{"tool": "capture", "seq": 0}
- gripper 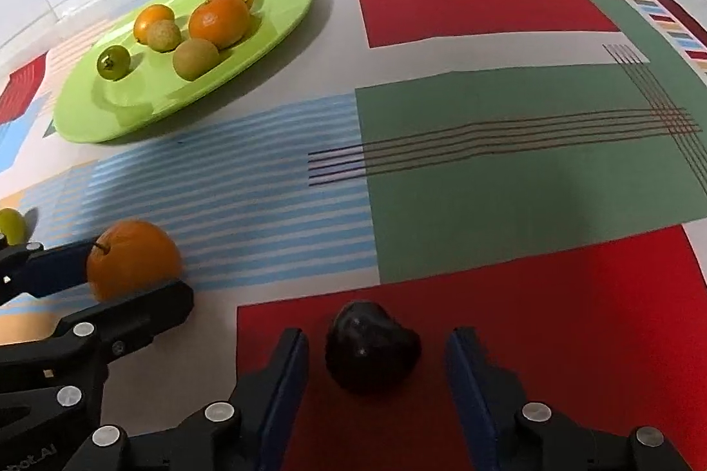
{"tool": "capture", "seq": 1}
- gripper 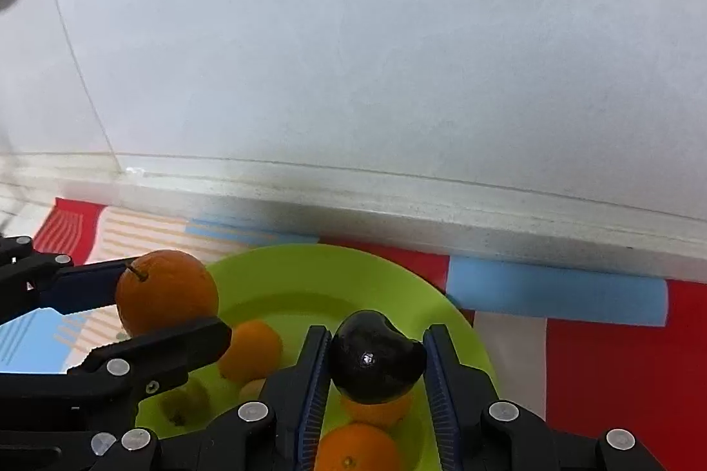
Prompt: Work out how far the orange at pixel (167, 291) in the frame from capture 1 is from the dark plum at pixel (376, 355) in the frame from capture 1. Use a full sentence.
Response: Going straight from the orange at pixel (167, 291) in the frame from capture 1 to the dark plum at pixel (376, 355) in the frame from capture 1 covers 0.077 meters.

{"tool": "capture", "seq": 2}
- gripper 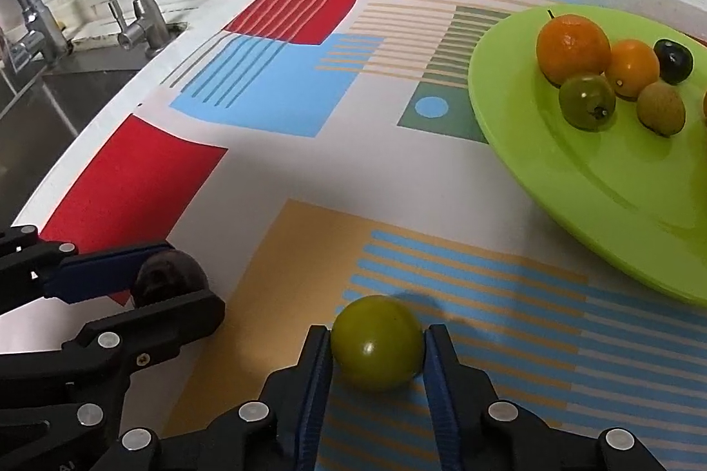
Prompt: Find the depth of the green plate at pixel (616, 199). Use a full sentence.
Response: The green plate at pixel (616, 199) has a depth from the camera of 0.142 meters.

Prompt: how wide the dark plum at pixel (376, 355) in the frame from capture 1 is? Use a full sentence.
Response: The real-world width of the dark plum at pixel (376, 355) in the frame from capture 1 is close to 0.028 meters.

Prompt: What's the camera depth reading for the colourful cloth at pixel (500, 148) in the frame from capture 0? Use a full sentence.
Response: From the lens, the colourful cloth at pixel (500, 148) in the frame from capture 0 is about 0.166 meters away.

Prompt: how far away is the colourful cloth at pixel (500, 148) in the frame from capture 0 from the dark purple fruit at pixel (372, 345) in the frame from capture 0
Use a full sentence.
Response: Measured point to point, the dark purple fruit at pixel (372, 345) in the frame from capture 0 and the colourful cloth at pixel (500, 148) in the frame from capture 0 are 0.105 meters apart.

